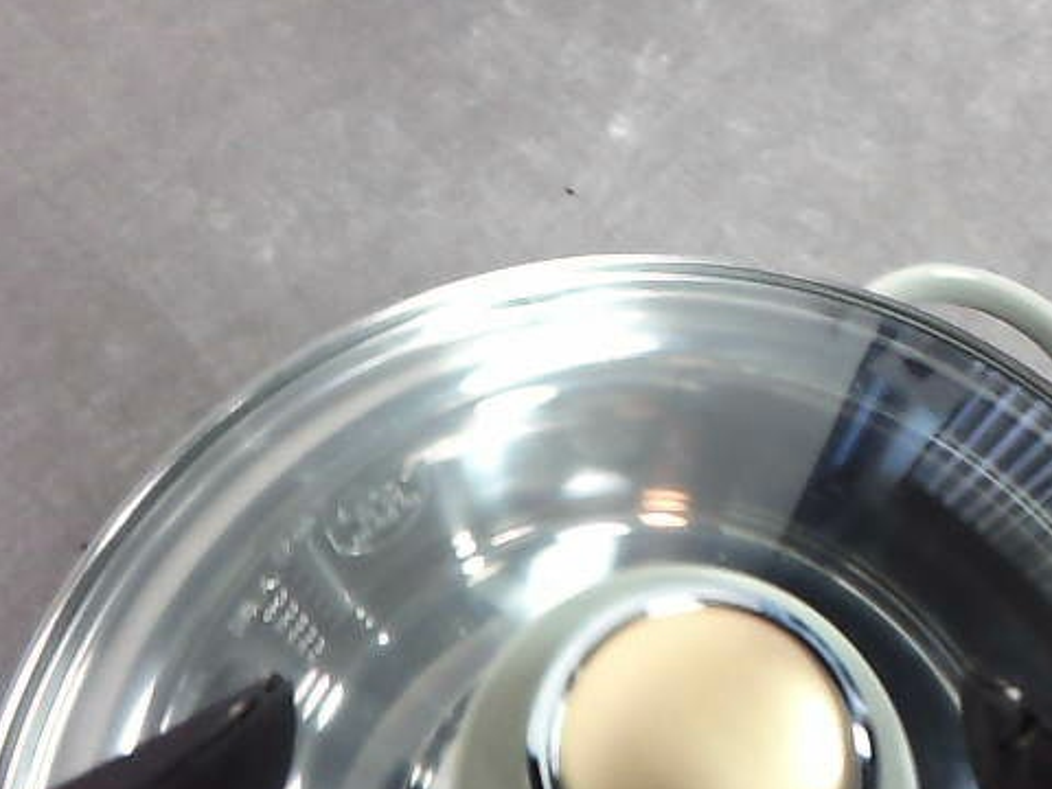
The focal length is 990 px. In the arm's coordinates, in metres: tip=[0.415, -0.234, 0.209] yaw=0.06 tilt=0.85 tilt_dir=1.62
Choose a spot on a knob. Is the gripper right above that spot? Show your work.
Knob: at (704, 783)
Where the gripper would land: (629, 704)
Offset right in the picture ≈ 0.009 m
Offset up in the picture ≈ -0.011 m
Picture right, in the arm's axes = (cos(yaw), sin(yaw)) = (cos(0.06), sin(0.06)) = (0.998, 0.060)
Picture up, in the arm's axes = (-sin(yaw), cos(yaw)) = (-0.060, 0.998)
Move = offset right × picture right + offset up × picture up = 0.009 × (0.998, 0.060) + (-0.011) × (-0.060, 0.998) = (0.010, -0.010) m
Target = tip + move = (0.415, -0.234) + (0.010, -0.010) = (0.425, -0.244) m
Length of the move = √(0.010² + (-0.010)²) = 0.014 m
Lined up (within 0.02 m)? 0.014 < 0.02, so yes
